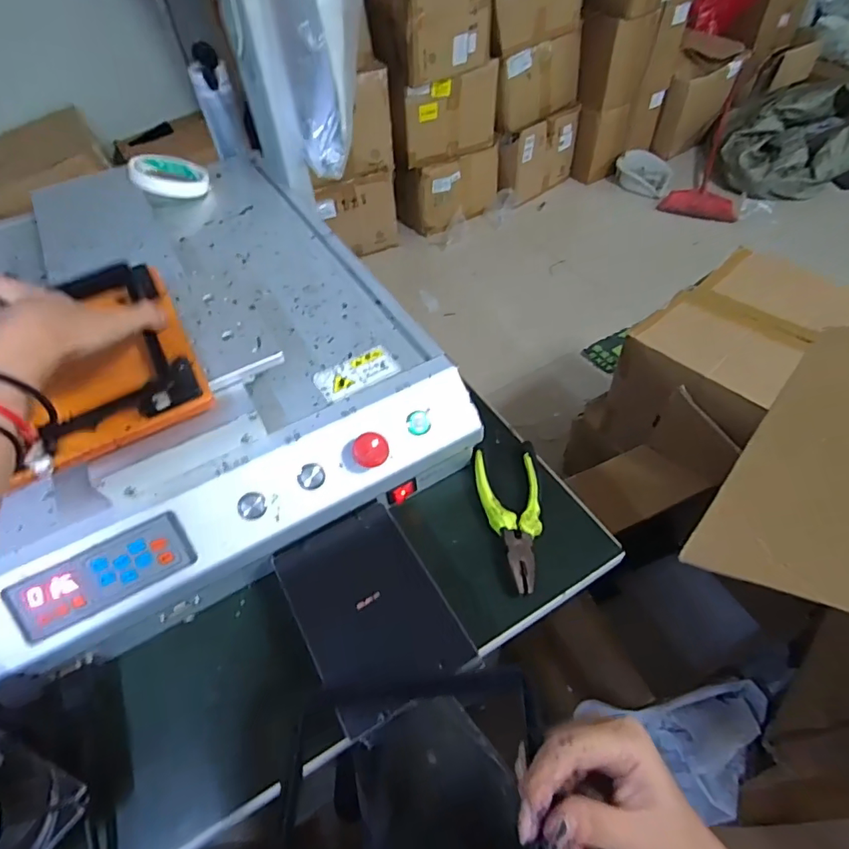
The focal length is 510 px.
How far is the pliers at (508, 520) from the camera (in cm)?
47.1
